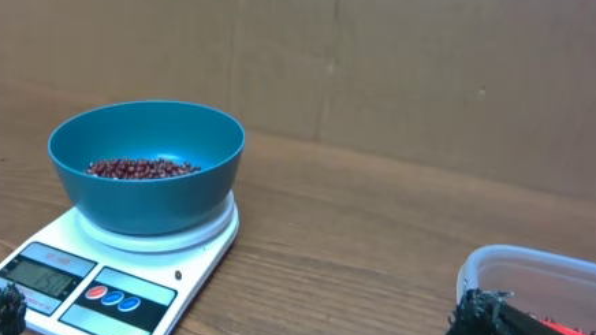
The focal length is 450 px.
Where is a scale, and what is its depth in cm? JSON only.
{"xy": [100, 286], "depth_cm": 33.2}
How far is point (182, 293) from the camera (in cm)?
32.8
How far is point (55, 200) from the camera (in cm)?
47.4
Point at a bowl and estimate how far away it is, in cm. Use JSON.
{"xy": [146, 166], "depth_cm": 43.4}
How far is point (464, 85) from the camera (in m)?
0.543
